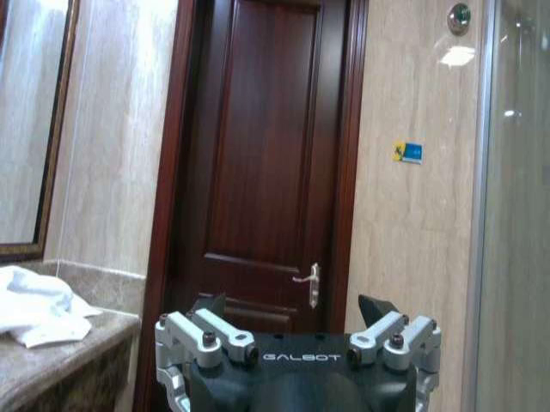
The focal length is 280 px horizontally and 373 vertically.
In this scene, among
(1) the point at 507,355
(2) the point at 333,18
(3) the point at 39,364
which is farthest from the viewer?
(2) the point at 333,18

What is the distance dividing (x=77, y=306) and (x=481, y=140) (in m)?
1.587

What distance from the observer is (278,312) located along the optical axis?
116.6 cm

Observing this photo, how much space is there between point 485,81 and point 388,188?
0.511 metres

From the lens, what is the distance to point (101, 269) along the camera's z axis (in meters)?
1.068

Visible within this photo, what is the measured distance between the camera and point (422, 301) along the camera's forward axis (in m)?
1.083

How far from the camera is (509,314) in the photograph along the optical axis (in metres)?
1.013

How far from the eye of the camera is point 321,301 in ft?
3.759

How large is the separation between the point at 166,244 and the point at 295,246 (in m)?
0.517

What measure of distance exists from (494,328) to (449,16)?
945mm

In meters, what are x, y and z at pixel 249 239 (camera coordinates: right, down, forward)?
(-0.125, 0.101, 1.198)

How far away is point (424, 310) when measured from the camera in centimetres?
105.8

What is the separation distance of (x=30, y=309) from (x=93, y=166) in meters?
0.486

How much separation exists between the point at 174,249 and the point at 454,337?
1.130 m

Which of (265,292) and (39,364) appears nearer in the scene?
(39,364)

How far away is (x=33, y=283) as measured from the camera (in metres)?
0.848

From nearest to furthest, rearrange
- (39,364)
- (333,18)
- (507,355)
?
(39,364) < (507,355) < (333,18)

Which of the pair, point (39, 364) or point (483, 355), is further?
point (483, 355)

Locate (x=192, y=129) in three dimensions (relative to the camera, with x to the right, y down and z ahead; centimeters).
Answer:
(-37.8, -25.9, 122.0)

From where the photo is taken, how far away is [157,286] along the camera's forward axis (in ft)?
3.497

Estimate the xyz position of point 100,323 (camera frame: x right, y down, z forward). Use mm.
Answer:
(-596, 288, 929)

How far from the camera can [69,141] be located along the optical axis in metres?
1.108
